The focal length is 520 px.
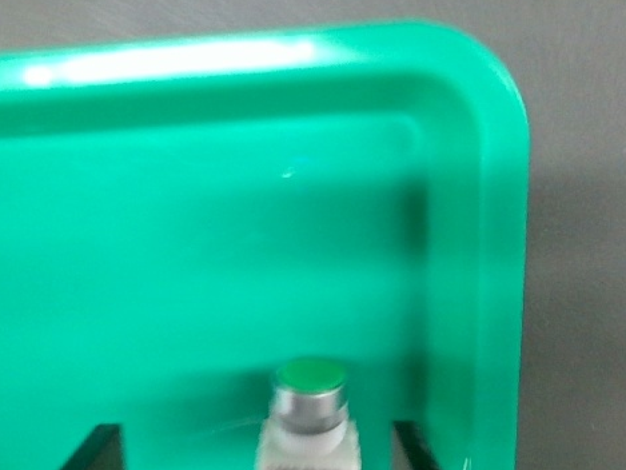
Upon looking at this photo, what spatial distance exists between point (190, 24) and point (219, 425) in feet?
0.504

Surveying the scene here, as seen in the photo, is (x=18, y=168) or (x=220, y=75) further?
(x=18, y=168)

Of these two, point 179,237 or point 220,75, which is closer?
point 220,75

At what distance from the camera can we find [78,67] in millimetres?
156

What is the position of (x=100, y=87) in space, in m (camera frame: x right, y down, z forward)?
(-0.064, -0.045, 0.156)

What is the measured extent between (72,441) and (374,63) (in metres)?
0.190

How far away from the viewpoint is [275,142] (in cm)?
18.6

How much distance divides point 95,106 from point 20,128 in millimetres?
34

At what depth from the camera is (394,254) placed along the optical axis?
19.4cm

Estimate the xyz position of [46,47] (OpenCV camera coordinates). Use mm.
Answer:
(-94, -66, 180)

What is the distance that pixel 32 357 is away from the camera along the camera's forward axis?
0.663ft

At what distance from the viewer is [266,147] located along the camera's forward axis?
0.610 feet

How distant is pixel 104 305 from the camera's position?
19.8 centimetres

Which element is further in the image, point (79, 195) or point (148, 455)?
point (148, 455)

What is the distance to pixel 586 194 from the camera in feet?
0.624

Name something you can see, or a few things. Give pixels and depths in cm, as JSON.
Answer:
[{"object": "green-capped button", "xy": [311, 455], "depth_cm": 18.2}]

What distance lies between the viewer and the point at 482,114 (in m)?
0.156
